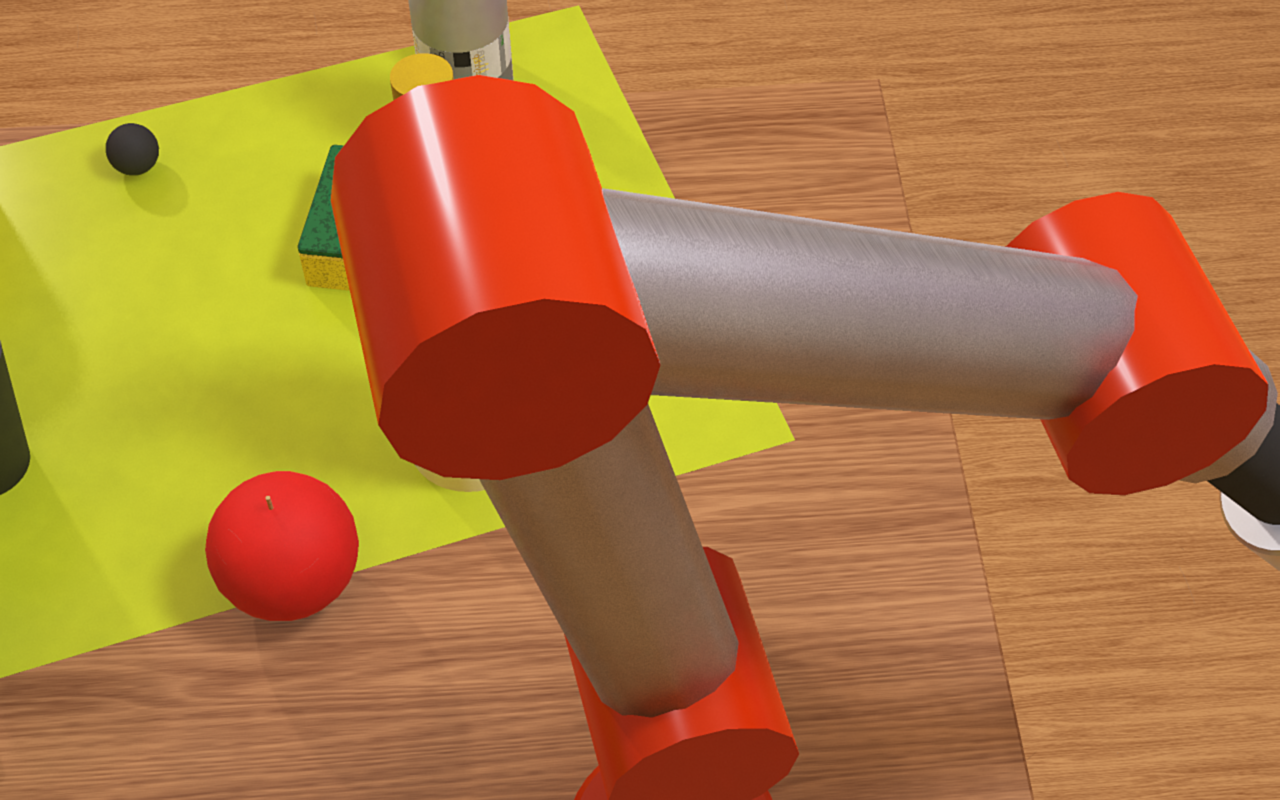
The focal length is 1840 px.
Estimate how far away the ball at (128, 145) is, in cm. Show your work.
Real size ≈ 3.4 cm
Opposite edges: (113, 130), (150, 168)
Size in the image = √((150 - 113)² + (168 - 130)²) = 53 px
Distance = focal length · real size / size in the image = 1840 · 3.4 / 53 = 118.0 cm
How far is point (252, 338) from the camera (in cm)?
116.7
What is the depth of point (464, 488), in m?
1.09
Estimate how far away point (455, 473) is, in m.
0.56
